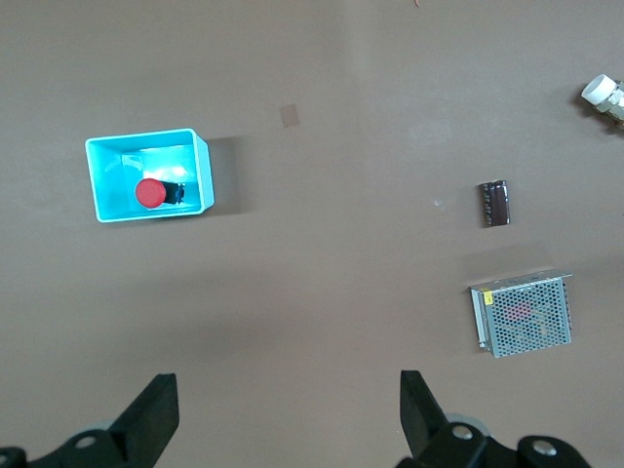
Is the blue bin at (174, 156) or the red button at (150, 192) the nearer one?
Answer: The red button is nearer.
To pick up the red button at (150, 192), how wide is it across?
Answer: I'd estimate 37 millimetres.
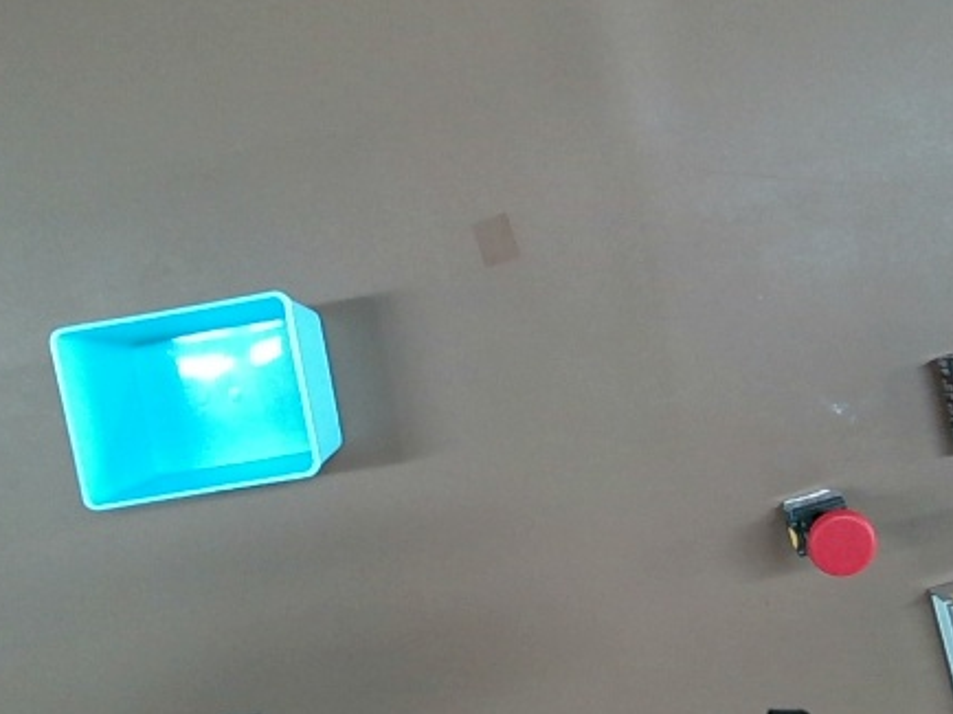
Is the blue bin at (187, 400) or the red button at (842, 543) the nearer one?
Answer: The red button is nearer.
